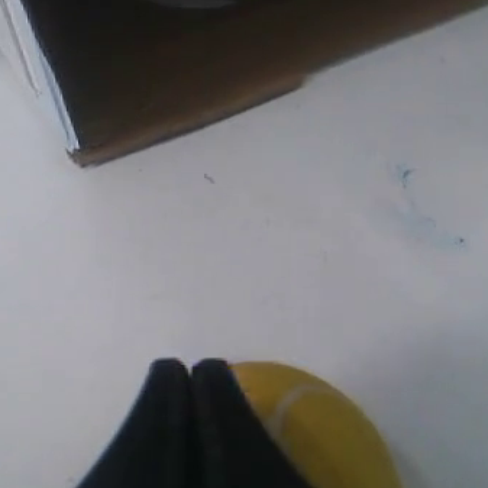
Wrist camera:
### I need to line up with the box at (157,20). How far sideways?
left: 0.5 inches

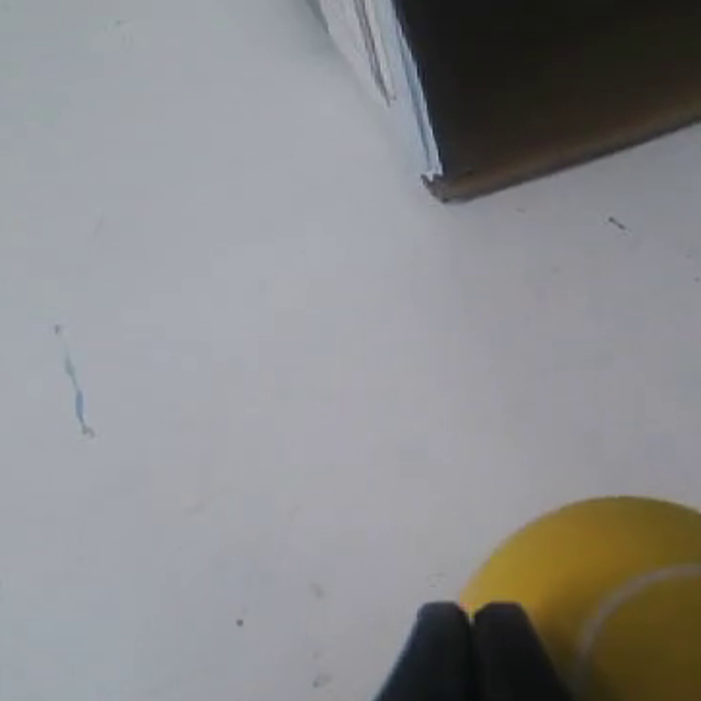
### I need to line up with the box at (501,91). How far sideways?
right: 0.4 inches

